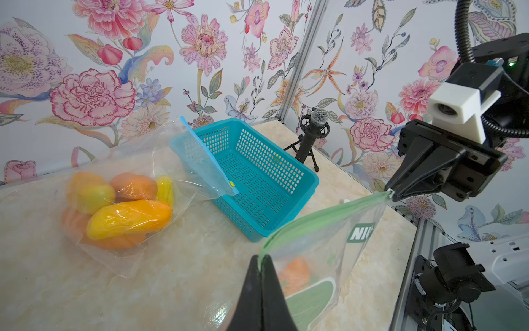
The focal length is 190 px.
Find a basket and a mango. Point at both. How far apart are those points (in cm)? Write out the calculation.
Basket: pixel (276, 184), depth ~ 58.8 cm
Mango: pixel (136, 216), depth ~ 29.4 cm
Offset in the image plane ~ 24.4 cm
Depth offset = 58.8 - 29.4 = 29.4 cm
Straight-line distance = sqrt(offset in the image plane**2 + depth offset**2) = sqrt(24.4**2 + 29.4**2) = 38.2 cm
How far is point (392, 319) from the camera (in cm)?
41.4
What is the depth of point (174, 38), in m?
0.47
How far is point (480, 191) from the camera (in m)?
0.22
